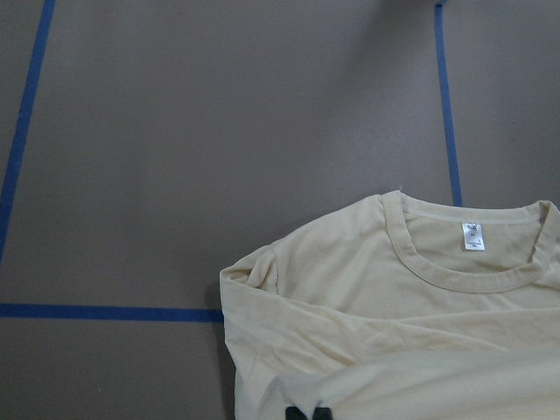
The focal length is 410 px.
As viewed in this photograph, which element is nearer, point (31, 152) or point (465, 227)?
point (31, 152)

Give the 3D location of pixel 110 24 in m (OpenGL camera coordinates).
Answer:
(-0.159, 0.177, -0.381)

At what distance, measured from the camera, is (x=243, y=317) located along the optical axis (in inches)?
13.00

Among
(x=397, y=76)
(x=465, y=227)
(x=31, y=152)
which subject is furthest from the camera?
(x=397, y=76)

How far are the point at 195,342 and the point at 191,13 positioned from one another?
12.18 inches

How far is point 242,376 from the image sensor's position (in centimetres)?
31.7

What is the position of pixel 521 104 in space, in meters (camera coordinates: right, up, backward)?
(0.264, 0.118, -0.445)

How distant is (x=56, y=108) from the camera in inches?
13.81

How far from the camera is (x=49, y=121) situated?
347 millimetres

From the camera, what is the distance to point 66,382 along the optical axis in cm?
29.8

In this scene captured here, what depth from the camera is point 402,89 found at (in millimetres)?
421

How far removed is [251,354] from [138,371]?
0.283ft

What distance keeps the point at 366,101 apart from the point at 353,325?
0.715 ft

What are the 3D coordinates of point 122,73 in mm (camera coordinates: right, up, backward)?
(-144, 127, -370)

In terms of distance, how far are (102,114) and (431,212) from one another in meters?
0.31

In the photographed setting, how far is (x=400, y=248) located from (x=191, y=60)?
264 millimetres

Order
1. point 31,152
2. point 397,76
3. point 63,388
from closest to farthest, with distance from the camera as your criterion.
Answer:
point 63,388 → point 31,152 → point 397,76

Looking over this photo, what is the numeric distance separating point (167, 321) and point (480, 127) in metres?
0.36

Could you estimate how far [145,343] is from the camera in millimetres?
315

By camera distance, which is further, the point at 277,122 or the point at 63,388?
the point at 277,122

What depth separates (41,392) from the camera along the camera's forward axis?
29.4cm

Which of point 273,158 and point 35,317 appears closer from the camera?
point 35,317

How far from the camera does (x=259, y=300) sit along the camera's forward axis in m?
0.34
